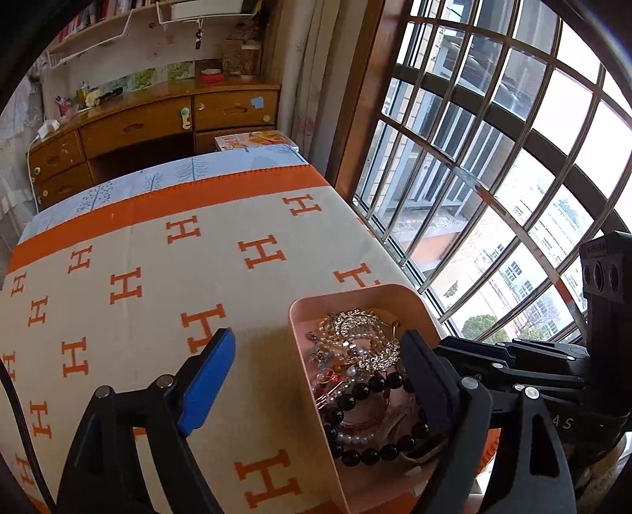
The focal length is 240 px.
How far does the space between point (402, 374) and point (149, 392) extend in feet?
0.63

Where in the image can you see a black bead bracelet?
[365, 455]

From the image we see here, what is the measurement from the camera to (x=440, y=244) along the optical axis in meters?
0.62

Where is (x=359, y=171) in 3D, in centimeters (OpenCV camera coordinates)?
(17.3, -37.3, 87.3)

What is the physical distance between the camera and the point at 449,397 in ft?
0.21

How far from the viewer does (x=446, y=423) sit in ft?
0.19

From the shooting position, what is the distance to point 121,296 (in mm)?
209

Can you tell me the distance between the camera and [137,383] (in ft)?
0.53

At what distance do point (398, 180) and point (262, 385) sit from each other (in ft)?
2.46

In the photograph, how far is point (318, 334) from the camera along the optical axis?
22.4 cm

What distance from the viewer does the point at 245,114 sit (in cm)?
77.8

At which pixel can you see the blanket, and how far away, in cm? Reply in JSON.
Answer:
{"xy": [158, 277], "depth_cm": 23.5}

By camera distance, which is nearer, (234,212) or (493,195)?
(234,212)

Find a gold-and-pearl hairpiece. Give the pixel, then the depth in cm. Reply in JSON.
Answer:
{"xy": [358, 336], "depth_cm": 22.4}

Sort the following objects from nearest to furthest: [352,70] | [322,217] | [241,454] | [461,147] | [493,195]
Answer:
[241,454]
[322,217]
[493,195]
[461,147]
[352,70]

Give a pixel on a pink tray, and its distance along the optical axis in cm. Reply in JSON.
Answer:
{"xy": [358, 293], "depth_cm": 21.9}

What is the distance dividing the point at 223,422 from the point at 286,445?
0.182 feet

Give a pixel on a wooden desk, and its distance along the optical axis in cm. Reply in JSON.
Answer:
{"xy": [158, 123], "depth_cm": 64.7}

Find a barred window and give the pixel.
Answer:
(494, 158)

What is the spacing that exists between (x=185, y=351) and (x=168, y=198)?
248 millimetres

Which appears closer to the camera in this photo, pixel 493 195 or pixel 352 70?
pixel 493 195

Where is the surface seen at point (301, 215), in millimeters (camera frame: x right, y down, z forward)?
(-18, -74, 335)

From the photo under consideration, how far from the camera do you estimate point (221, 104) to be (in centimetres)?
70.9
